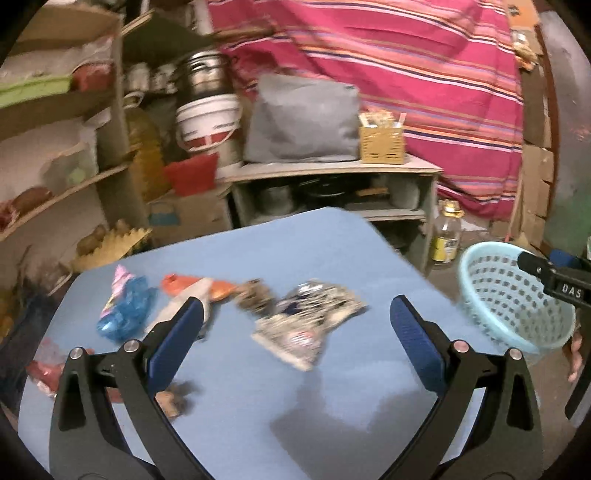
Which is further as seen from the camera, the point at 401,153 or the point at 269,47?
the point at 269,47

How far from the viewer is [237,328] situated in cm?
26.2

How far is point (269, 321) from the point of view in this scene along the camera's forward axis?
0.252 metres

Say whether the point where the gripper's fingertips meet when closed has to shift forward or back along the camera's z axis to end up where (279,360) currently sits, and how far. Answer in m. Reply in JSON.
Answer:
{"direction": "forward", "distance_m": 0.085}

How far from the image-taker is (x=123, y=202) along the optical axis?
694 millimetres

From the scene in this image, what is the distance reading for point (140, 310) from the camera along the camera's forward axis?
272 mm

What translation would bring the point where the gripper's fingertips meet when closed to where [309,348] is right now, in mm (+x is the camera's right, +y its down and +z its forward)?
(14, 79, 79)

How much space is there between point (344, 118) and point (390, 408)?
0.809 meters

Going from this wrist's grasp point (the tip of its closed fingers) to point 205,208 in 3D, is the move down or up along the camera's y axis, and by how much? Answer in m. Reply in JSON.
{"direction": "up", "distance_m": 0.121}

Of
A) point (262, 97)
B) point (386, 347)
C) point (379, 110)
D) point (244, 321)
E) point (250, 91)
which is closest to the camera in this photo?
point (386, 347)

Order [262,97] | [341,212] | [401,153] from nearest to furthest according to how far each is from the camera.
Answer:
[341,212], [401,153], [262,97]

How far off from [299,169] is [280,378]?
65.6 centimetres

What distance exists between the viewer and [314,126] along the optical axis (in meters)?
0.747

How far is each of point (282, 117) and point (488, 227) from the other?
1561mm

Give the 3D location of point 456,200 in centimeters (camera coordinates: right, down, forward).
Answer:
(94.4, -20.5, 109.0)

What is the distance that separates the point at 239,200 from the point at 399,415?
78.8 cm

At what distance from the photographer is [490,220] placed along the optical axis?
116.7 cm

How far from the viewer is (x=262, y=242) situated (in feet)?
1.458

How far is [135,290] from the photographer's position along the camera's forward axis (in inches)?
11.17

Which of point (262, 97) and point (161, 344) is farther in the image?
point (262, 97)

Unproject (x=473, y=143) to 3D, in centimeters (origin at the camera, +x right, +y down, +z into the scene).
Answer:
(97.3, -50.2, 89.1)

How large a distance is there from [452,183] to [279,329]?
4.079 feet

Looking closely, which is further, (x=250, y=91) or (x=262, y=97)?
(x=250, y=91)

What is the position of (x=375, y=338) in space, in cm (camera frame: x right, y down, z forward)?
(8.8, 11.5, 22.5)

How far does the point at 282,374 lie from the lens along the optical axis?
200 millimetres

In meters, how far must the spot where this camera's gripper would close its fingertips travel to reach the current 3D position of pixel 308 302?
0.139

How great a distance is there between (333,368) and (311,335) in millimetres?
42
